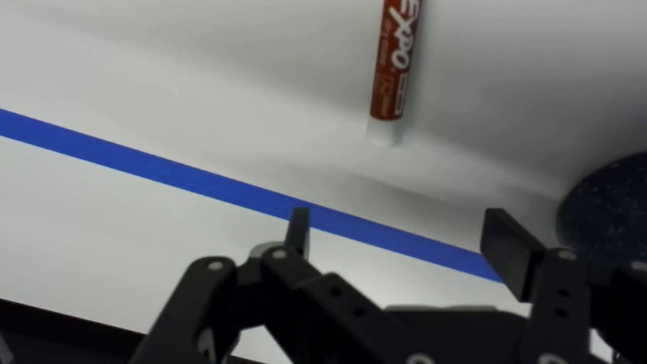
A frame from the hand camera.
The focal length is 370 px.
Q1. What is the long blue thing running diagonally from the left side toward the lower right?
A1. A blue stripe, like tape

Q2. From the camera, how far is the spot at pixel (x=331, y=58)? Answer in m. Tell me briefly.
A2. 0.186 m from the camera.

Q3. Please determine whether the spot at pixel (x=101, y=160) is closer to the camera than the marker at (x=395, y=70). True or false?
A3. False

Q4. hey which is further back, the spot at pixel (x=90, y=200) or the point at (x=608, y=207)
Tell me briefly.
A4. The more distant is the spot at pixel (x=90, y=200).

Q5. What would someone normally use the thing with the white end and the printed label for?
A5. Writing on a whiteboard

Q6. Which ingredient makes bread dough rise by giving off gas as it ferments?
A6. Yeast

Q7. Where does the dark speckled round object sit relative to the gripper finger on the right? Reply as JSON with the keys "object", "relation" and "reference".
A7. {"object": "dark speckled round object", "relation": "next to", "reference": "right gripper finger"}

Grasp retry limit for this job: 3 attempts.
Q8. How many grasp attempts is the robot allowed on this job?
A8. 3 attempts

